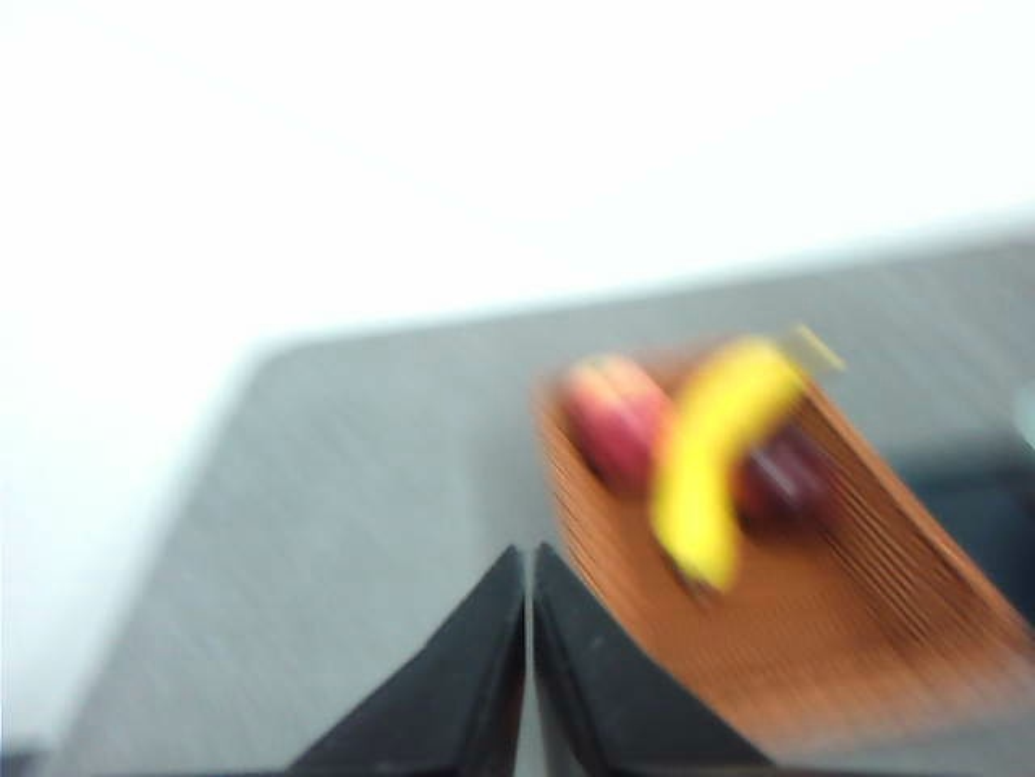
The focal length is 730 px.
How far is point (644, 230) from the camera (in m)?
0.811
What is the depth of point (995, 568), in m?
0.434
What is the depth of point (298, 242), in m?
0.780
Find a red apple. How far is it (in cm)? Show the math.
Location: (620, 411)
Edges: (596, 469), (628, 359)
Apparent span = √((628 − 596)² + (469 − 359)²) = 115 px
True span ≈ 8.5 cm
Depth = focal length × true span / apparent span = 730 × 8.5 / 115 = 54.0 cm
